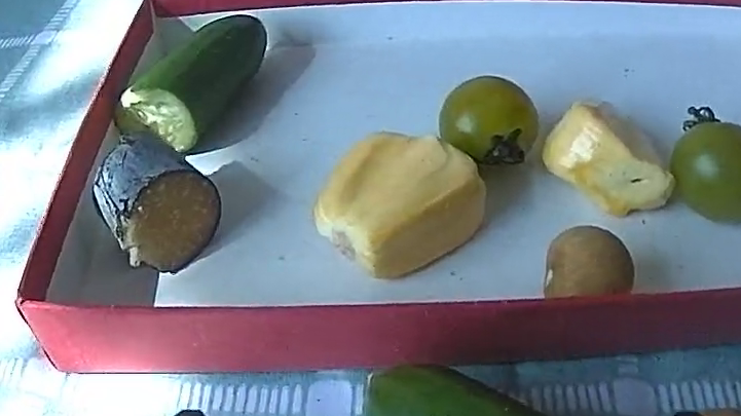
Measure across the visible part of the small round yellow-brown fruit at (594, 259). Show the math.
Real span ≈ 2.6 cm
Edges: (545, 262), (631, 258)
Span in the image = sqrt((631 - 545)^2 + (262 - 258)^2) = 86 px
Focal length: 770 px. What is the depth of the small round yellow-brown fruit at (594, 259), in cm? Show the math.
Distance = focal length * real span / span in the image = 770 * 2.6 / 86 = 23.3 cm
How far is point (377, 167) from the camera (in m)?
0.243
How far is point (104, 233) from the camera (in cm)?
25.4
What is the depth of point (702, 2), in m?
0.346
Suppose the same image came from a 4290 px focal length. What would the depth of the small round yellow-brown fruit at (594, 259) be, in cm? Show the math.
Distance = focal length * real span / span in the image = 4290 * 2.6 / 86 = 129.7 cm
